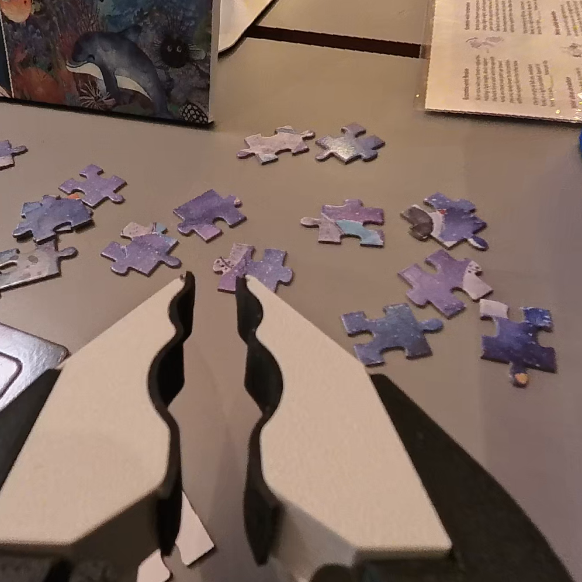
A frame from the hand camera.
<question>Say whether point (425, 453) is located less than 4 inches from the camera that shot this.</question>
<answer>yes</answer>
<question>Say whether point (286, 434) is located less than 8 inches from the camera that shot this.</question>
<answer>yes</answer>
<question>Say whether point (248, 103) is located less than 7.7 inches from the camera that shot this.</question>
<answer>no</answer>
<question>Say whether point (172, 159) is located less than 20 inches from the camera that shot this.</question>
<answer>yes</answer>
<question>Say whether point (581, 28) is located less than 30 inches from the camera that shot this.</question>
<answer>yes</answer>
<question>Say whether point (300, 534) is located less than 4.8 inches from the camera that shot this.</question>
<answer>yes</answer>
